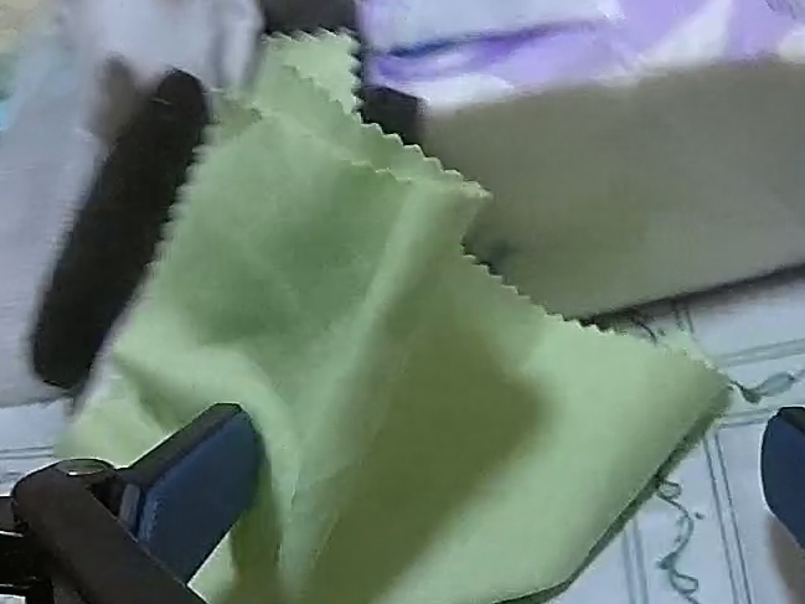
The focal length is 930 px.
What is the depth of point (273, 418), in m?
0.148
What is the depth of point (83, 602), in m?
0.073
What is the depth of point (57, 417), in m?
0.222
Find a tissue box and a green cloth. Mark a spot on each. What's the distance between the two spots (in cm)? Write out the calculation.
Tissue box: at (658, 153), depth ≈ 18.1 cm
Green cloth: at (458, 444), depth ≈ 16.3 cm
Gap across the image ≈ 6.6 cm
Depth gap = 18.1 − 16.3 = 1.8 cm
Straight-line distance = √(gap across the image² + depth gap²) = √(6.6² + 1.8²) = 6.8 cm
